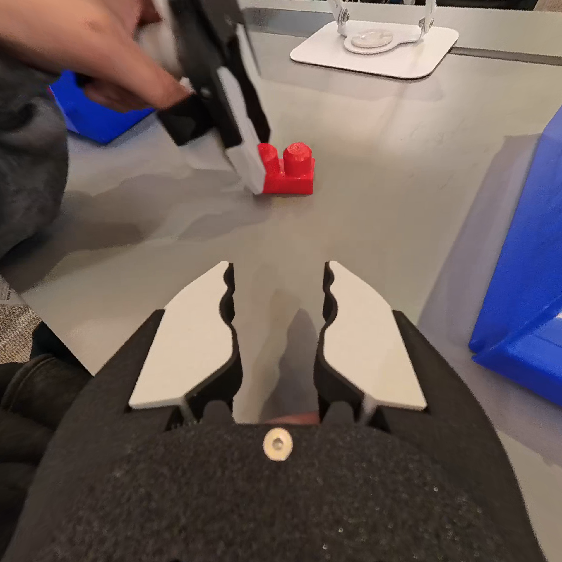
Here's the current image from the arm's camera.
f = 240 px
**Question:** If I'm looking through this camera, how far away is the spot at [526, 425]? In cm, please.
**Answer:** 13.3 cm

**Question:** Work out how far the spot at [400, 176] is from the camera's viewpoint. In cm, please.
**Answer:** 23.8 cm

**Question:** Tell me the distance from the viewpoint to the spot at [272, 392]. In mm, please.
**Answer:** 156 mm

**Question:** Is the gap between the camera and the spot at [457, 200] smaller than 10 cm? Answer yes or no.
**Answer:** no

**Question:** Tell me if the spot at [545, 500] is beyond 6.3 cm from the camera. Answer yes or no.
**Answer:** yes

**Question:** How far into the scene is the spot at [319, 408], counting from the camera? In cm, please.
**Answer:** 14.8 cm

